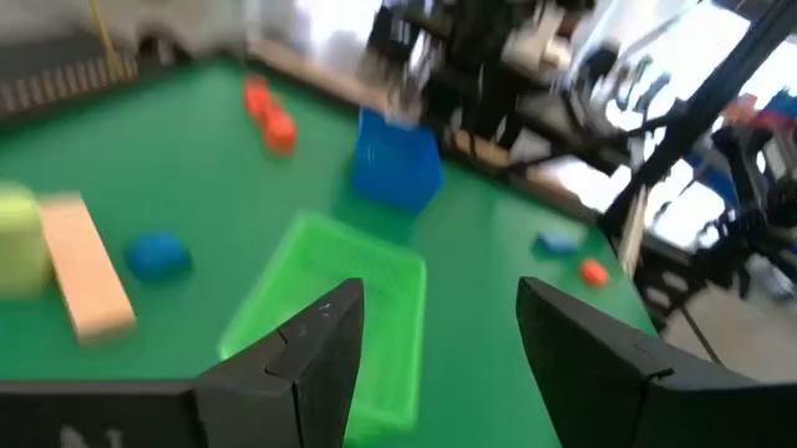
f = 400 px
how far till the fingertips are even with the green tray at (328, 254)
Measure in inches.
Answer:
9.1 in.
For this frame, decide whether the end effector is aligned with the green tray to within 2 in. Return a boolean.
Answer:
False
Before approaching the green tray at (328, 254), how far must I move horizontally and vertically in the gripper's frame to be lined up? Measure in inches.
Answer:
Left by 3.0 in; down by 3.5 in.
